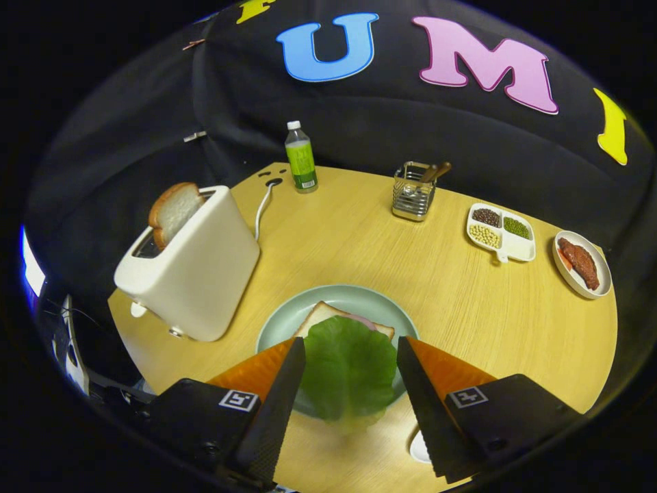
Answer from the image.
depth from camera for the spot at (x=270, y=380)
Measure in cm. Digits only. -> 9.1
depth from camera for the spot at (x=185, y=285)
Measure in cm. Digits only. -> 23.1
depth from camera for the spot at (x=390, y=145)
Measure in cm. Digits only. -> 54.0
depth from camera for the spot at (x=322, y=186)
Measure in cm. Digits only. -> 57.3
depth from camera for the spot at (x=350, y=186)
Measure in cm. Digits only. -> 55.7
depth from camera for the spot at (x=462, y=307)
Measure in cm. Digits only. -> 27.0
